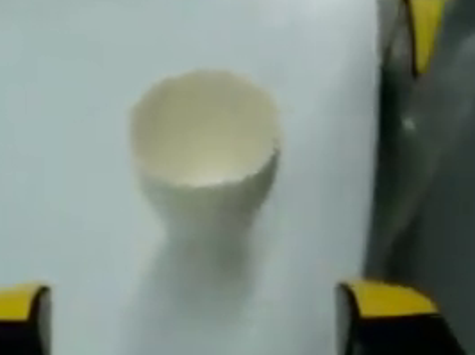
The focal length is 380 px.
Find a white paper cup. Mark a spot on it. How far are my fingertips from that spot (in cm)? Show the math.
Where the fingertips would meet: at (176, 273), depth ≈ 12.4 cm
White paper cup: at (206, 125), depth ≈ 18.1 cm
Forward = object depth - fingertip depth = 18.1 - 12.4 = 5.7 cm
Right of the fingertips ≈ 1.3 cm
Down from the fingertips ≈ -5.1 cm
Distance = √(forward² + right² + down²) = √(5.7² + 1.3² + (-5.1)²) = 7.8 cm
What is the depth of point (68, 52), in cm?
42.2
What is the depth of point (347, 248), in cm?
24.3
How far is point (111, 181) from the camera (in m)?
0.299
